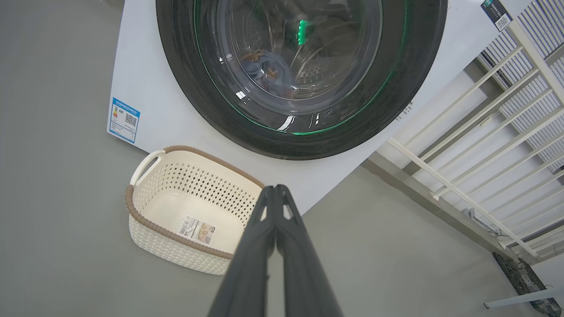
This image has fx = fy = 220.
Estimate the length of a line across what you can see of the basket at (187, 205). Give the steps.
Real size: about 23.5 cm
Edges: (163, 258), (210, 155)
Size in pixels = sqrt((210 - 163)^2 + (258 - 155)^2) = 113 px
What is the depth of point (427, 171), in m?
1.582
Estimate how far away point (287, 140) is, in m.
0.470
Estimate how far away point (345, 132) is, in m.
0.450
